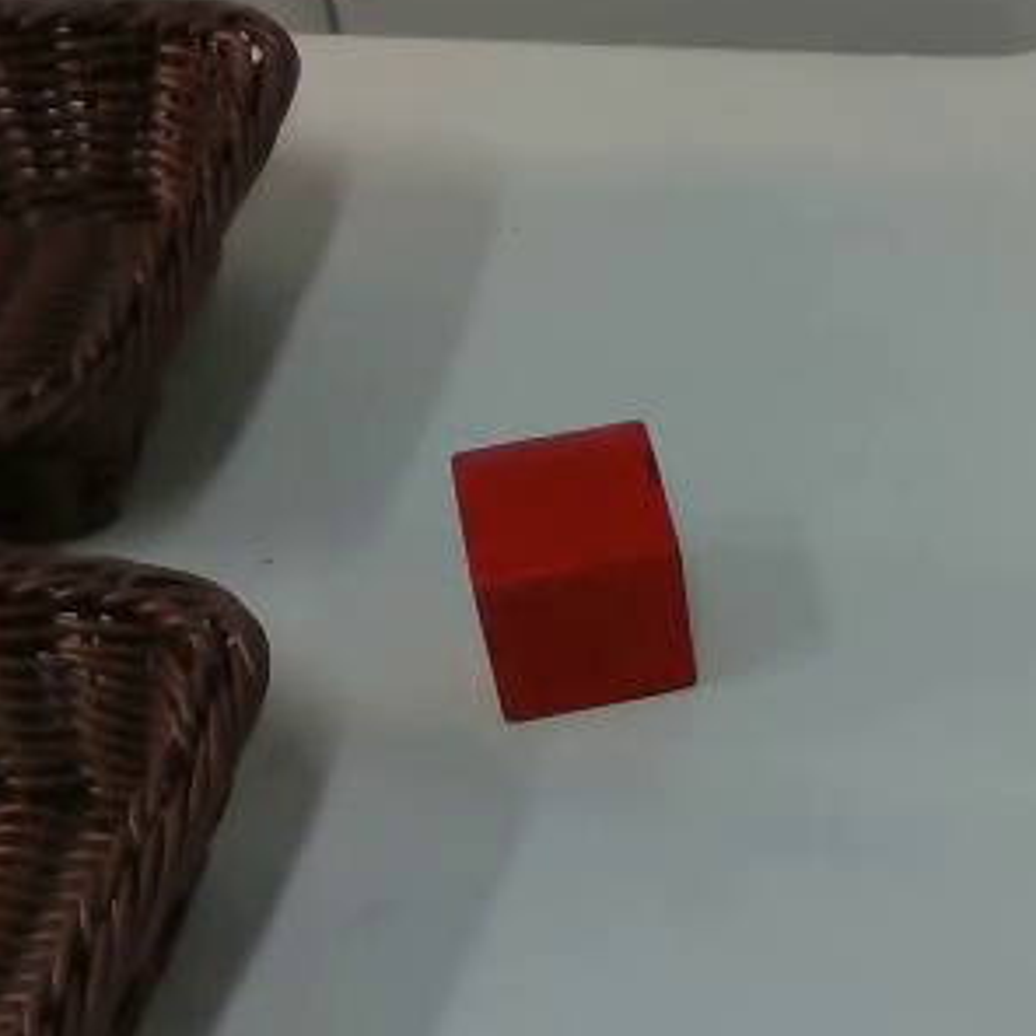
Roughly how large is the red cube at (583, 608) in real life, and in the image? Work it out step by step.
Physical size ≈ 6.7 cm
Opposite edges: (549, 437), (603, 705)
Apparent size = √((603 - 549)² + (705 - 437)²) = 273 px
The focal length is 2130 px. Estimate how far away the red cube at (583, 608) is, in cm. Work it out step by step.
Depth = focal length · physical size / apparent size = 2130 · 6.7 / 273 = 52.3 cm
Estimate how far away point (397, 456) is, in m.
0.597
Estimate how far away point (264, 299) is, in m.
0.647
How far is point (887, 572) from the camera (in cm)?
55.6
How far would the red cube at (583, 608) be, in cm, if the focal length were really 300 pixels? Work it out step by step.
Depth = focal length · physical size / apparent size = 300 · 6.7 / 273 = 7.4 cm
